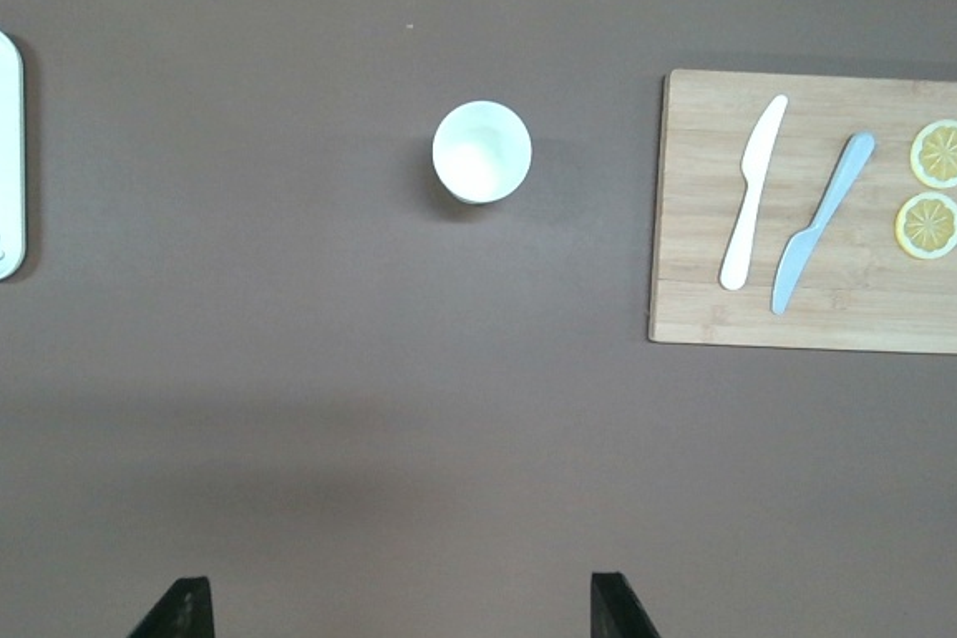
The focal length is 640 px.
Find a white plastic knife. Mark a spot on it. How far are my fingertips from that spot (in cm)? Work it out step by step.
Where the fingertips would meet: at (400, 585), depth ≈ 16.4 cm
White plastic knife: at (762, 141), depth ≈ 55.1 cm
Forward = object depth - fingertip depth = 55.1 - 16.4 = 38.7 cm
Right of the fingertips ≈ 28.6 cm
Down from the fingertips ≈ -24.2 cm
Total distance = √(forward² + right² + down²) = √(38.7² + 28.6² + (-24.2)²) = 53.9 cm
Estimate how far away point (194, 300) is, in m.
0.574
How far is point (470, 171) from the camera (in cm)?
52.0
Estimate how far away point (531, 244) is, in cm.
57.4
